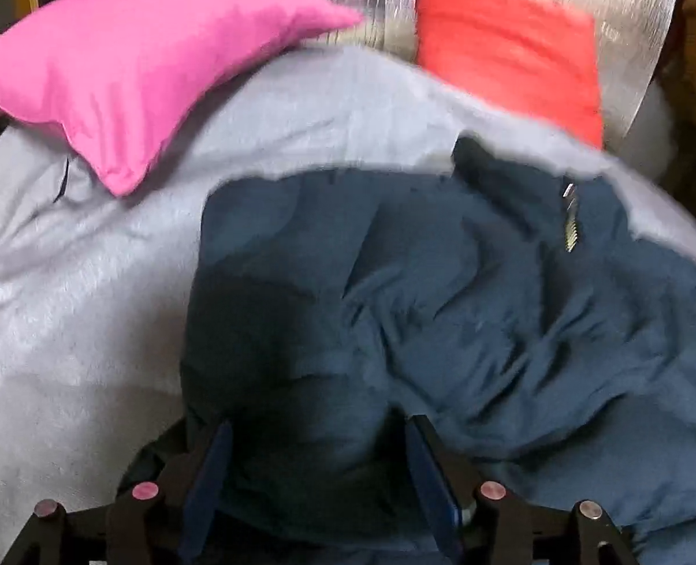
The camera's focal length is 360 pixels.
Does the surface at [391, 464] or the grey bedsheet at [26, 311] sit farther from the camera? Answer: The grey bedsheet at [26, 311].
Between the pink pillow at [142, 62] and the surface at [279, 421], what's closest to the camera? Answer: Looks like the surface at [279, 421].
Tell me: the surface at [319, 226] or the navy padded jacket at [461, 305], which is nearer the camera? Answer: It looks like the navy padded jacket at [461, 305] is nearer.
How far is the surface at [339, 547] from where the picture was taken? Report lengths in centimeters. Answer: 9.7cm from the camera.
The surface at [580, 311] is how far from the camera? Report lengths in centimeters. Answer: I'd estimate 13.3cm.
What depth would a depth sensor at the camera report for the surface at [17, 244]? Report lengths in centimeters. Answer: About 21.5cm.
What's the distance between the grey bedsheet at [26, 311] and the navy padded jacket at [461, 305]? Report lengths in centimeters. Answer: ~26.1cm
